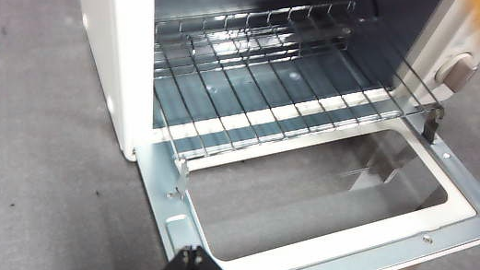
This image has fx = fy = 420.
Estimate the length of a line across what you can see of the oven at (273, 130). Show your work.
Actual size ≈ 30.6 cm
Edge pixels: (115, 130), (439, 130)
Apparent size = 439 - 115 = 324 px
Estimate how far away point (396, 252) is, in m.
0.328
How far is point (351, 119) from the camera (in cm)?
42.0
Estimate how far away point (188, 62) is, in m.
0.464
